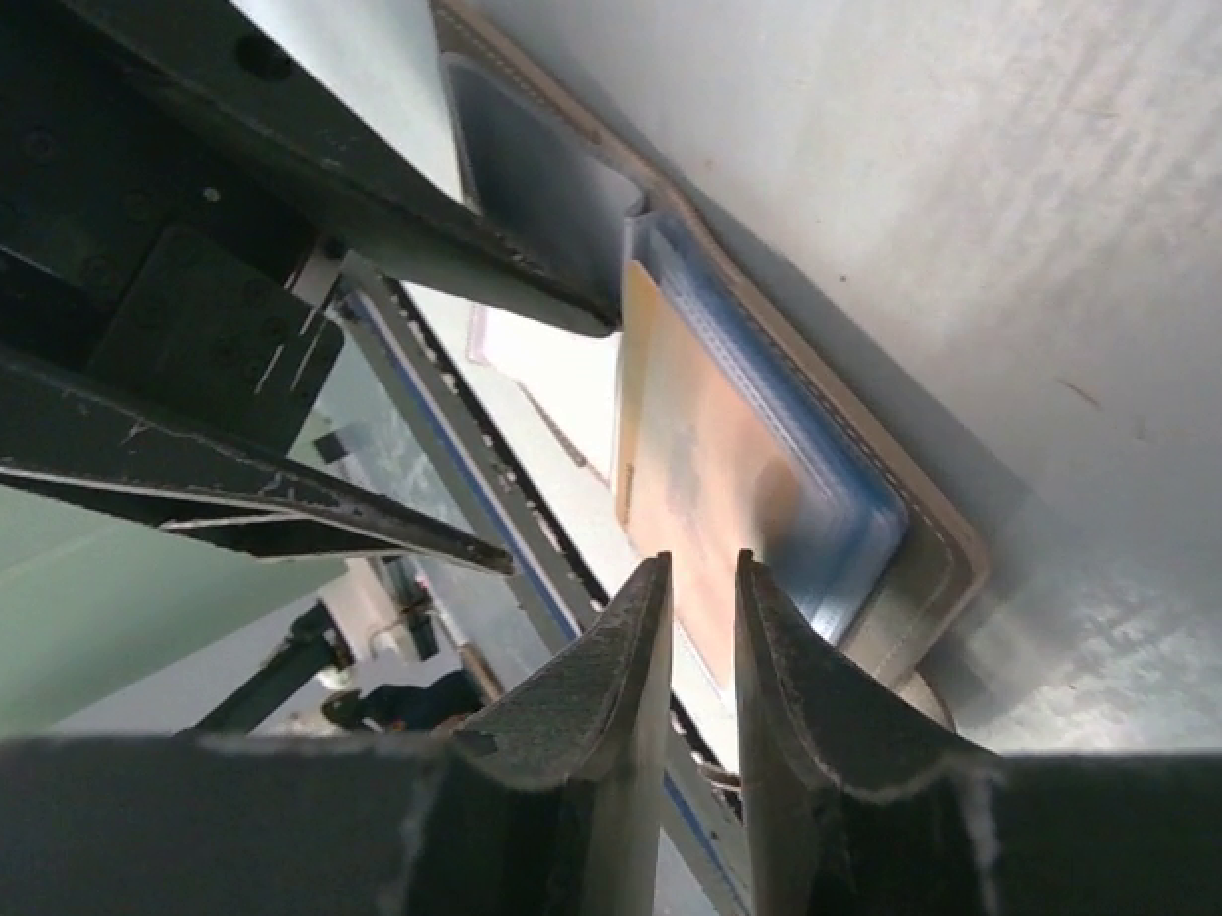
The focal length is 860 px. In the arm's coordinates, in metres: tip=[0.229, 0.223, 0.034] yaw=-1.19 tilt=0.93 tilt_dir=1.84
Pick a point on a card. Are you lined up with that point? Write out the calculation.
Card: pixel (704, 467)
Going straight down, the gripper lands at: (760, 538)
Error right in the image: about -0.018 m
Error up in the image: about 0.004 m
Image right, in the arm's axes = (cos(yaw), sin(yaw)) = (cos(-1.19), sin(-1.19)) = (0.372, -0.928)
Image up, in the arm's axes = (-sin(yaw), cos(yaw)) = (0.928, 0.372)
Move = error right * image right + error up * image up = -0.018 * (0.372, -0.928) + 0.004 * (0.928, 0.372) = (-0.003, 0.018) m
Target = tip + move = (0.229, 0.223) + (-0.003, 0.018) = (0.226, 0.241) m
Distance to move = sqrt((-0.003)^2 + 0.018^2) = 0.018 m
Lined up (within 0.02 m)? 0.018 < 0.02, so yes
